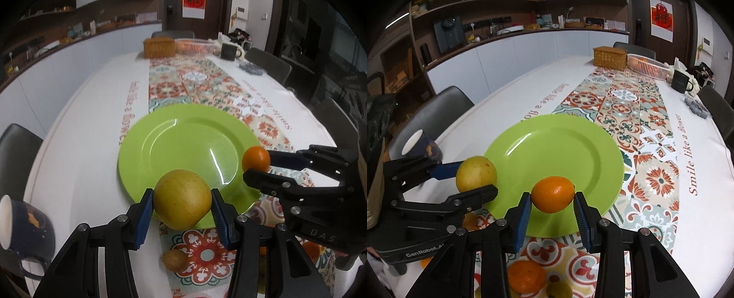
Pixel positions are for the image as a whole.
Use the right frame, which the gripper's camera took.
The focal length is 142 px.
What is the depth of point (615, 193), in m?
0.159
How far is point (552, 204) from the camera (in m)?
0.108
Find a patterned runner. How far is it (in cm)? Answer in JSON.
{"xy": [631, 108], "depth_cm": 30.9}
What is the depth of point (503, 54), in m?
0.876
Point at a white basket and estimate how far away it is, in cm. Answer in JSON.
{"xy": [647, 65], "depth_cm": 45.5}
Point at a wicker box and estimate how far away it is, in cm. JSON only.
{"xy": [610, 57], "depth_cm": 50.5}
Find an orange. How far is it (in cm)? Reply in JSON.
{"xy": [553, 194], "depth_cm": 10.8}
